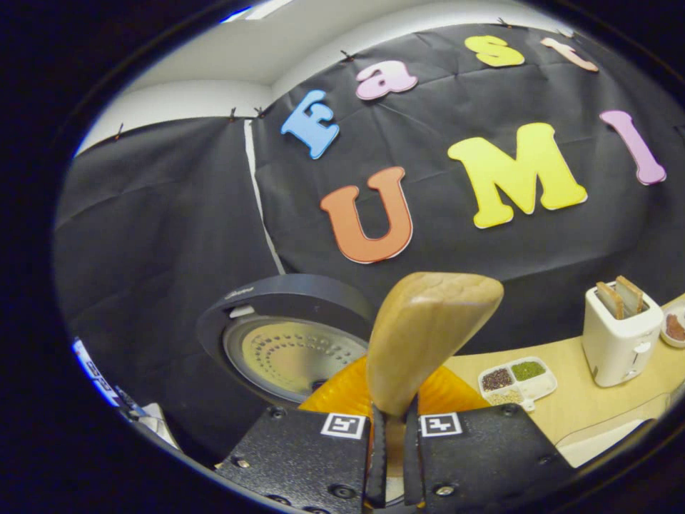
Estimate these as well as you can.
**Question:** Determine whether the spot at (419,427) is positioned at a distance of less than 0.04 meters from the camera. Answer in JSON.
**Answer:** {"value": false}

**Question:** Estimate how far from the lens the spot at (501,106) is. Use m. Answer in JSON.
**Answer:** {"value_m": 0.433}

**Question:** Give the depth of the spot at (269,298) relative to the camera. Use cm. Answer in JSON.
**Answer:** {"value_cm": 16.7}

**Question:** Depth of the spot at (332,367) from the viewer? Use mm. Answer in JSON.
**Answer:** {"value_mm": 223}

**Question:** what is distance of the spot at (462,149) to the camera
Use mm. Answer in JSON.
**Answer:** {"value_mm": 534}

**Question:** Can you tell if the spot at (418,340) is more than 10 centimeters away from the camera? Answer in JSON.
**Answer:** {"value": false}

